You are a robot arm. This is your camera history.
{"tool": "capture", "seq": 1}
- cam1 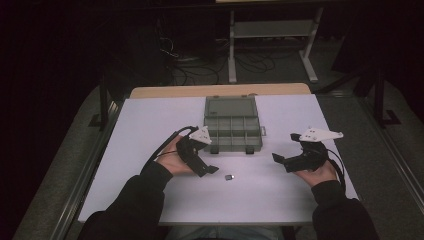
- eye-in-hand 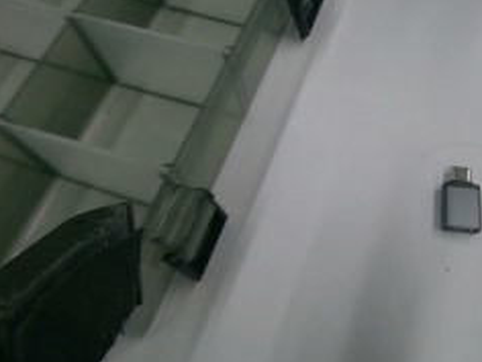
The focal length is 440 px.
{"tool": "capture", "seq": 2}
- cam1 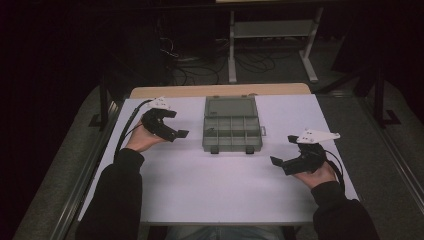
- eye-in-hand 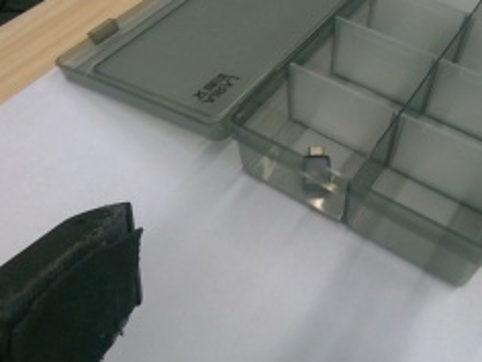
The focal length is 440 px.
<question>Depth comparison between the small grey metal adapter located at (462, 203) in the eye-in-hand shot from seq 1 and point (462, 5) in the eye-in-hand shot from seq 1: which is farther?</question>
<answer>Point (462, 5) in the eye-in-hand shot from seq 1</answer>
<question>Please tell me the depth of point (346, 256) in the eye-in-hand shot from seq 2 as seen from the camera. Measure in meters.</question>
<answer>0.210 m</answer>
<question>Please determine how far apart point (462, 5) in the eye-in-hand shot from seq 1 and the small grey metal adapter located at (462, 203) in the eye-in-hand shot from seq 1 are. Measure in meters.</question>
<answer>0.109 m</answer>
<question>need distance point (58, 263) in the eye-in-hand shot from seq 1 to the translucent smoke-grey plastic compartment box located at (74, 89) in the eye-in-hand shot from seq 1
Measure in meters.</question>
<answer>0.137 m</answer>
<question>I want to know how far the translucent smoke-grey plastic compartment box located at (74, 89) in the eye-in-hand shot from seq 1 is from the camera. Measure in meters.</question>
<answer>0.190 m</answer>
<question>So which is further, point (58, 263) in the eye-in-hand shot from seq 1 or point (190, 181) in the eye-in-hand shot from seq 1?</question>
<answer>Point (190, 181) in the eye-in-hand shot from seq 1</answer>
